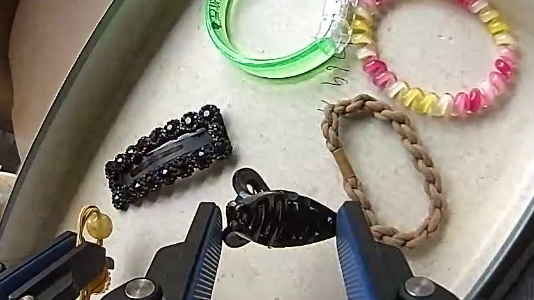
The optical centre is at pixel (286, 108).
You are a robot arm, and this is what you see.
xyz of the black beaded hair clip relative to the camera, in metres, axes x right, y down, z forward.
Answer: (-0.053, 0.021, 0.183)
